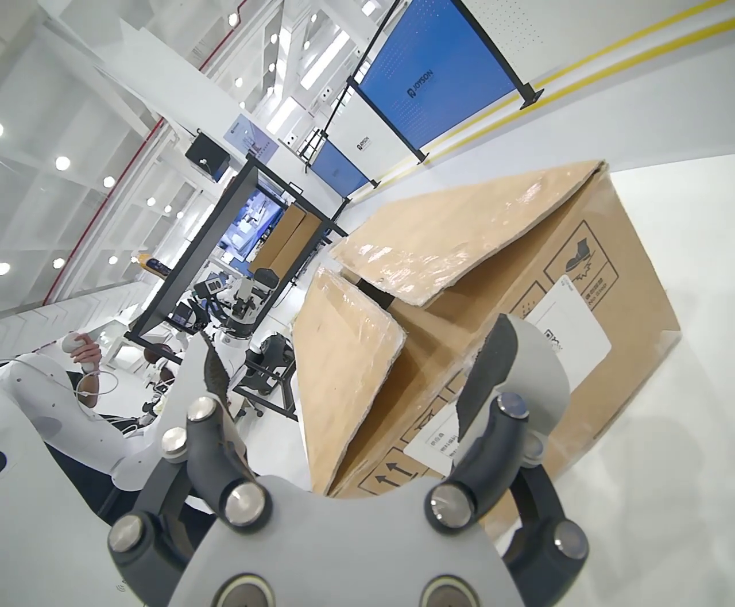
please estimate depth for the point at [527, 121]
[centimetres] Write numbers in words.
one hundred eighty-four centimetres

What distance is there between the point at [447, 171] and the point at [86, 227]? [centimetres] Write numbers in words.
six hundred six centimetres

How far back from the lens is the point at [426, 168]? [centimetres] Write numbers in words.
two hundred ninety-three centimetres

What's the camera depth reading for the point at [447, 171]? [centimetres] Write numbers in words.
two hundred forty-eight centimetres

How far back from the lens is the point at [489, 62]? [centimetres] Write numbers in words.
one hundred eighty-one centimetres

